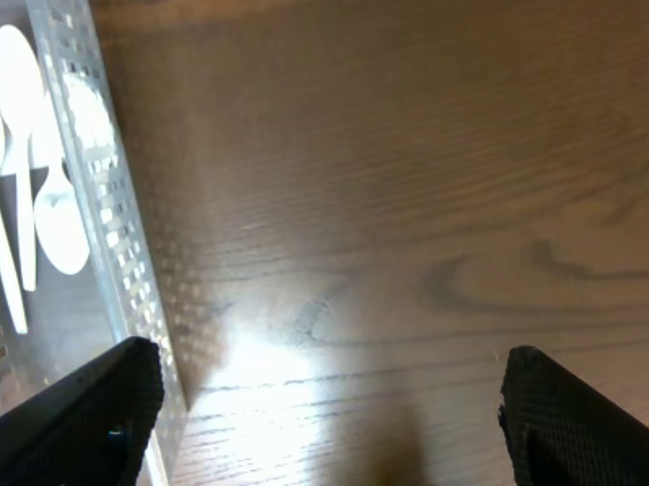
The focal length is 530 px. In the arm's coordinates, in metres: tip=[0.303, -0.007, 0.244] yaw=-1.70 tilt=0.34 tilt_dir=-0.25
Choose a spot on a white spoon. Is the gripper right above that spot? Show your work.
White spoon: at (17, 85)
Where the gripper would land: (314, 208)
Gap right in the image ≈ -0.184 m
Gap up in the image ≈ 0.079 m
Image right, in the arm's axes = (cos(yaw), sin(yaw)) = (cos(-1.70), sin(-1.70)) = (-0.129, -0.992)
Image up, in the arm's axes = (-sin(yaw), cos(yaw)) = (0.992, -0.129)
Move = gap right · image right + gap up · image up = -0.184 · (-0.129, -0.992) + 0.079 · (0.992, -0.129) = (0.102, 0.172) m
New position = tip + move = (0.303, -0.007) + (0.102, 0.172) = (0.405, 0.165) m
Distance to move = √(0.102² + 0.172²) = 0.200 m
Lined up (within 0.02 m)? 0.200 ≥ 0.02, so no
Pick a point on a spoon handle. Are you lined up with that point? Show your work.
Spoon handle: at (2, 251)
Where the gripper would land: (314, 208)
Gap right in the image ≈ -0.204 m
Gap up in the image ≈ -0.028 m
Image right, in the arm's axes = (cos(yaw), sin(yaw)) = (cos(-1.70), sin(-1.70)) = (-0.129, -0.992)
Image up, in the arm's axes = (-sin(yaw), cos(yaw)) = (0.992, -0.129)
Move = gap right · image right + gap up · image up = -0.204 · (-0.129, -0.992) + (-0.028) · (0.992, -0.129) = (-0.001, 0.206) m
New position = tip + move = (0.303, -0.007) + (-0.001, 0.206) = (0.302, 0.199) m
Distance to move = √((-0.001)² + 0.206²) = 0.206 m
Lined up (within 0.02 m)? 0.206 ≥ 0.02, so no
